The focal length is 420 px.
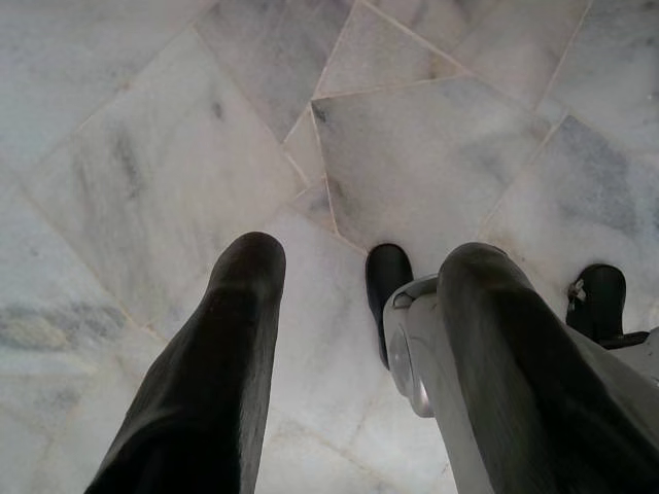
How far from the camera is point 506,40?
61.9 cm

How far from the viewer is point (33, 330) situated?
2.262 ft

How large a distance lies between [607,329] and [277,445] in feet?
1.709

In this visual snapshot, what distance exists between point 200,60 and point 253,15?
10.7cm

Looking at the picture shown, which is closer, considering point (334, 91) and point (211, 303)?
point (211, 303)

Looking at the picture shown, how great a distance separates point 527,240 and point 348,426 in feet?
1.302

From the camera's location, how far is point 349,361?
0.648 meters

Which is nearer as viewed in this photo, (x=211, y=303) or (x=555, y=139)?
(x=211, y=303)

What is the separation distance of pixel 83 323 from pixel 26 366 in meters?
0.128

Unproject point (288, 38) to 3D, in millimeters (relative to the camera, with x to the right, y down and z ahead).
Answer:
(-68, -318, 638)

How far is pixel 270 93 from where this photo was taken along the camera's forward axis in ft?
2.110

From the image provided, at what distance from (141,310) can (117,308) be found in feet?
0.132

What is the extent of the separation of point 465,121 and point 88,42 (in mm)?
607

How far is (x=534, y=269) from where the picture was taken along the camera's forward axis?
630 millimetres

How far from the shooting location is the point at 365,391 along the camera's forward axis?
64.8 centimetres

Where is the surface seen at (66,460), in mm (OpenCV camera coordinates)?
(-448, 360, 698)

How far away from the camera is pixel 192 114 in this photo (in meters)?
0.654

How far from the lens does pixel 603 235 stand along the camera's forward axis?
0.621 m

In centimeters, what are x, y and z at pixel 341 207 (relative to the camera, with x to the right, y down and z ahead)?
(1.2, -6.0, 64.3)

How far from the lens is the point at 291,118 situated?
642 millimetres
